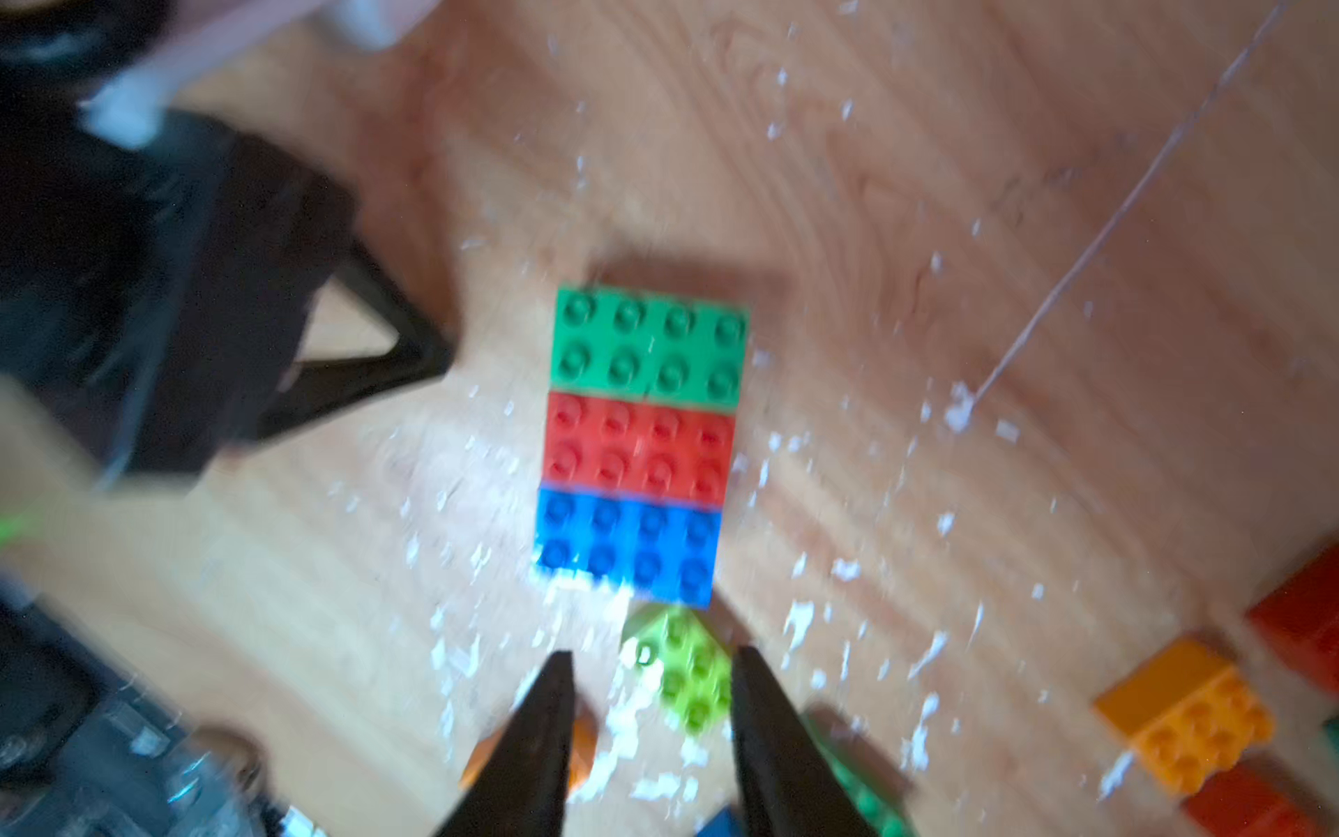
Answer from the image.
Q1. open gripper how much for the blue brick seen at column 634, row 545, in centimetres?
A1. It measures about 2.8 cm.

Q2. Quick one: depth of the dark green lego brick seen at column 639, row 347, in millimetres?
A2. Approximately 155 mm.

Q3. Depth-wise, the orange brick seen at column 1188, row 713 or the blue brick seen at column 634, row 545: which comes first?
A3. The blue brick, I think.

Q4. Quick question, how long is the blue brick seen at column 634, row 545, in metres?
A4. My estimate is 0.062 m.

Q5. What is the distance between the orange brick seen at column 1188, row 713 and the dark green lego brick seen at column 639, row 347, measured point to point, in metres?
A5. roughly 0.258 m

